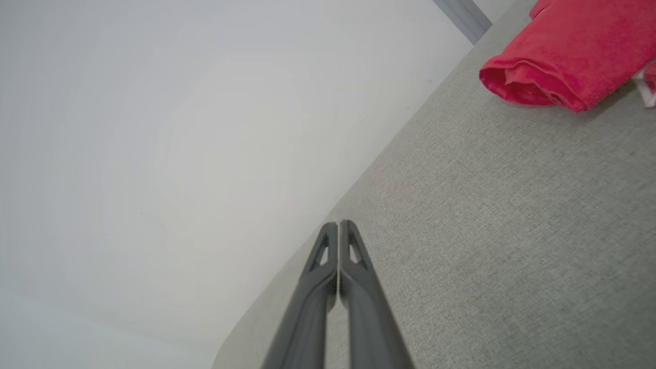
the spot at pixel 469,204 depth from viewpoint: 21 cm.
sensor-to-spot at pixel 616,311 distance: 11 cm.
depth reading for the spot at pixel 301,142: 62 cm.
